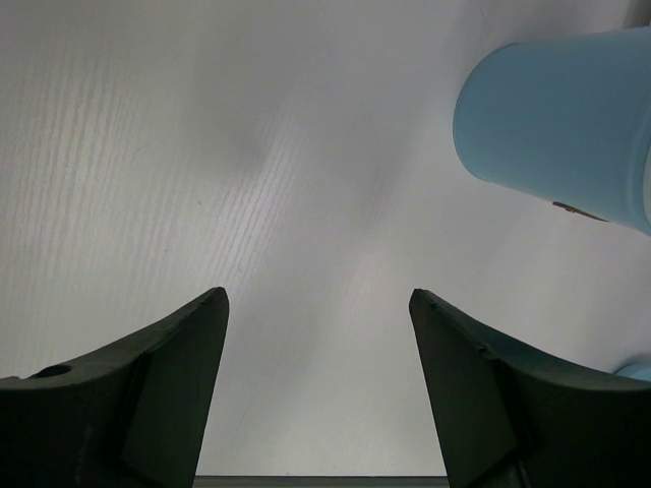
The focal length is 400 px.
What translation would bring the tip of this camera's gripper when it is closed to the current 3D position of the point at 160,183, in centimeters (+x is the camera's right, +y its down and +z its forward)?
(-10.1, -5.9, 9.6)

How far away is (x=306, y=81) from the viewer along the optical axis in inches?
9.87

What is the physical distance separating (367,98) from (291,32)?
0.064m

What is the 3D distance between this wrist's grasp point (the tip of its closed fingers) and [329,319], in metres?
0.180

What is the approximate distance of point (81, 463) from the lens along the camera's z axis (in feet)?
0.212

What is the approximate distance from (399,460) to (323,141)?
0.349 m

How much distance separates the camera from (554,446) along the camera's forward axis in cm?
6.2

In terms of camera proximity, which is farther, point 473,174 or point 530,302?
point 530,302

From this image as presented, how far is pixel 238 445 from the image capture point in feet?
1.129

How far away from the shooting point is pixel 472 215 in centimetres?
33.4

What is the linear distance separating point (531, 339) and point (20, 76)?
476 mm

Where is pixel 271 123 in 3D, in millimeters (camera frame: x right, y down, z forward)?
(-36, -79, 253)

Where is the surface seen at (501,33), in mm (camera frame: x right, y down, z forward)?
(126, -154, 282)

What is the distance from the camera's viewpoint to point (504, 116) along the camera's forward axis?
0.823 ft

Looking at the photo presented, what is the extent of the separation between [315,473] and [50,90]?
0.382 meters

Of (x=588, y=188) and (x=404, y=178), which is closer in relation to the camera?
(x=588, y=188)

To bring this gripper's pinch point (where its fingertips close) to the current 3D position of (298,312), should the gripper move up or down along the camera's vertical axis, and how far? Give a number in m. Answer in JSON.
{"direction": "down", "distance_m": 0.032}

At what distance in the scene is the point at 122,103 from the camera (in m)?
0.223

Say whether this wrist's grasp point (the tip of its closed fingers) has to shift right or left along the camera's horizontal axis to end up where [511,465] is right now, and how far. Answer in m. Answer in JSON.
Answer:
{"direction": "right", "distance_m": 0.037}

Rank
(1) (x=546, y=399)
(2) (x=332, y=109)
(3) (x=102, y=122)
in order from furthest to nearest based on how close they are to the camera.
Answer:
(2) (x=332, y=109), (3) (x=102, y=122), (1) (x=546, y=399)

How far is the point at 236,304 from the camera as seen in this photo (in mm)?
293

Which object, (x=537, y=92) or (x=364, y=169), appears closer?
(x=537, y=92)

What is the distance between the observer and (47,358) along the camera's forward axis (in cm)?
26.2

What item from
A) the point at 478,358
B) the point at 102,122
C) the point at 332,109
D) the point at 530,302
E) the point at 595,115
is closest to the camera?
the point at 478,358

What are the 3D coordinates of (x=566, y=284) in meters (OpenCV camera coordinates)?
(0.248, 0.038, 0.408)

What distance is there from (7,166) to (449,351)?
0.808ft

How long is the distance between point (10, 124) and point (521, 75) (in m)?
0.294
